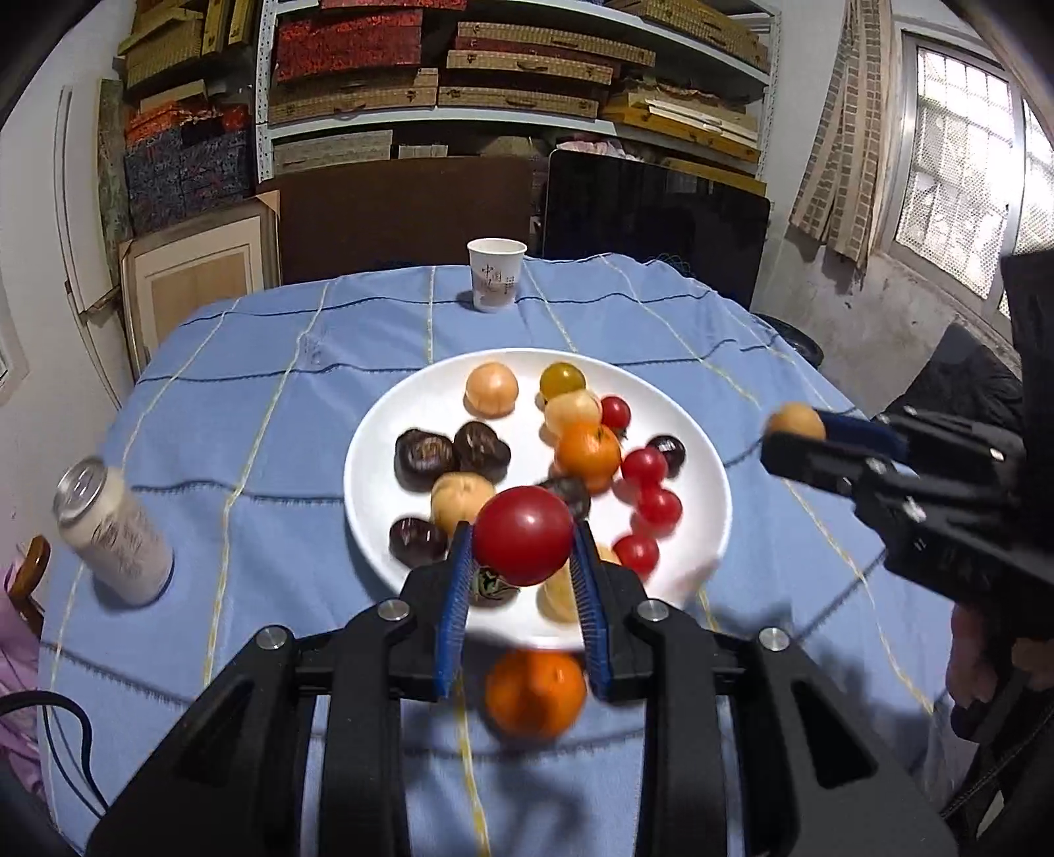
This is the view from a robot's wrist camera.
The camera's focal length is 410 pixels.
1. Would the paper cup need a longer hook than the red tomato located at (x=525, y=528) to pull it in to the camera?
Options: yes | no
yes
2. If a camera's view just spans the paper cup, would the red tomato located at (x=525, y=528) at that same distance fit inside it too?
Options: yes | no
yes
